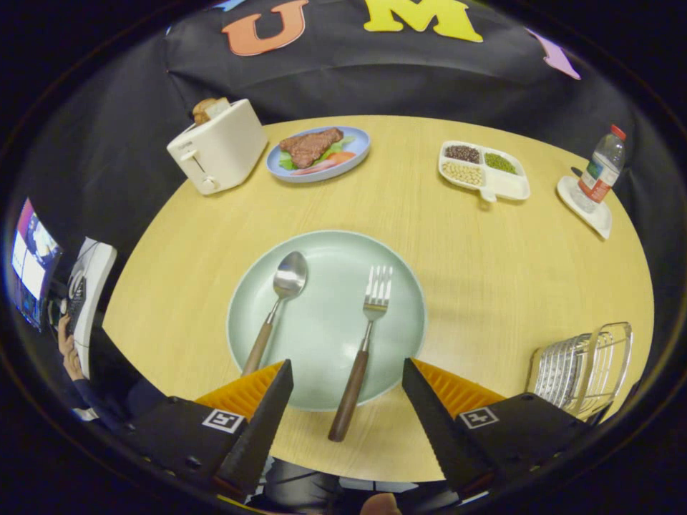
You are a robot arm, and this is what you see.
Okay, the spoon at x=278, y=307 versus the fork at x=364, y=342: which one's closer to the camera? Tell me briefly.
Looks like the fork.
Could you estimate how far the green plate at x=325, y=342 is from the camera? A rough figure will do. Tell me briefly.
Roughly 21 centimeters.
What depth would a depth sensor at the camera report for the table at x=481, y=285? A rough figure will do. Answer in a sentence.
I'd say 22 centimeters.
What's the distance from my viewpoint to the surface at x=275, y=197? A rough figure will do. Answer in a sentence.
The depth is 37 centimeters.
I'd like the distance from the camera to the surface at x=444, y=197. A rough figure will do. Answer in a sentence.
The depth is 31 centimeters.
